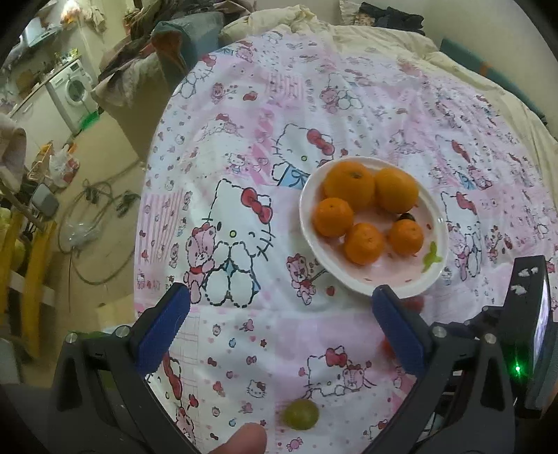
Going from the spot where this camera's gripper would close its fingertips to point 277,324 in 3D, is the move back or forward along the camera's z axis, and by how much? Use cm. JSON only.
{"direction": "forward", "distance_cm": 5.1}

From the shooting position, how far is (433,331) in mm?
59

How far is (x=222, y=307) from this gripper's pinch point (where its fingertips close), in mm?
85

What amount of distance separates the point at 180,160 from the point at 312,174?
198 mm

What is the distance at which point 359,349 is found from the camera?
0.177 meters

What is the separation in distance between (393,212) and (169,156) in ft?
1.082

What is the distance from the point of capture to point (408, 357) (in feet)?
0.199

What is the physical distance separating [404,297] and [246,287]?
0.503ft

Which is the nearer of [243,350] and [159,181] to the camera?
[243,350]

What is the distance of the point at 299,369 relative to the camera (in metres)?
0.163

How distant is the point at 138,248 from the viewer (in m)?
0.248

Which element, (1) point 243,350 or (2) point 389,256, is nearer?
(1) point 243,350

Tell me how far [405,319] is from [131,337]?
10.8 cm

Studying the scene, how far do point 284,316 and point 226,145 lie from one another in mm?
225

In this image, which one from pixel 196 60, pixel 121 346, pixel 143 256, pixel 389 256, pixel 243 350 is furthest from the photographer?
pixel 196 60

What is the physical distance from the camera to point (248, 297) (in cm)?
18.7

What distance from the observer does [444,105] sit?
1.271 ft

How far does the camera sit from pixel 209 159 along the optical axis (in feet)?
0.872

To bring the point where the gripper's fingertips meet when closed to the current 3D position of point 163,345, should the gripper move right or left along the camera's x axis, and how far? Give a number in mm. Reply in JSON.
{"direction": "left", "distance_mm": 49}

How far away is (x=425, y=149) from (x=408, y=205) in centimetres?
17.9

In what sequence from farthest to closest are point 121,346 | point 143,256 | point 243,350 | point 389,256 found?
point 143,256, point 389,256, point 243,350, point 121,346

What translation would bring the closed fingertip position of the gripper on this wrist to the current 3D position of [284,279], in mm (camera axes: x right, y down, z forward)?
(5, 19, 74)

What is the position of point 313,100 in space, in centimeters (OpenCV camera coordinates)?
(6.5, -24.2, 36.9)

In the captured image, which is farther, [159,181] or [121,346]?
[159,181]

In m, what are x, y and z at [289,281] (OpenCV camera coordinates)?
(0.009, 0.055, 0.205)

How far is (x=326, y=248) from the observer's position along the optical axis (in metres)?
0.220

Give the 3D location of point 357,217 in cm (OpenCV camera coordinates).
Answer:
(9.6, -0.8, 25.5)
